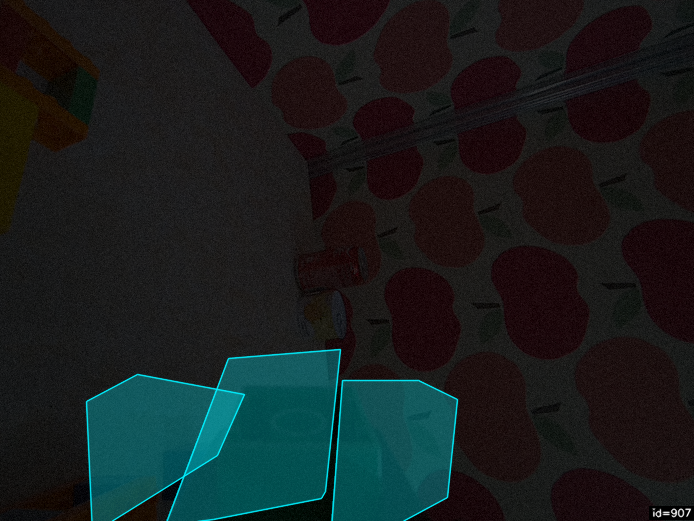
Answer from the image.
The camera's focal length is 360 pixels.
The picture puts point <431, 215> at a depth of 801 millimeters.
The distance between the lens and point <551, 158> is 767 millimeters.
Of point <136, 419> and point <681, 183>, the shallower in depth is point <136, 419>.
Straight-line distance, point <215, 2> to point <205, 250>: 350 millimeters.
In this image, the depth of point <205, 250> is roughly 382 millimeters.
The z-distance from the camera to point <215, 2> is 478 millimeters.
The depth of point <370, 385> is 749 millimeters.
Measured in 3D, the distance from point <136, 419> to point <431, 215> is 665 millimeters.
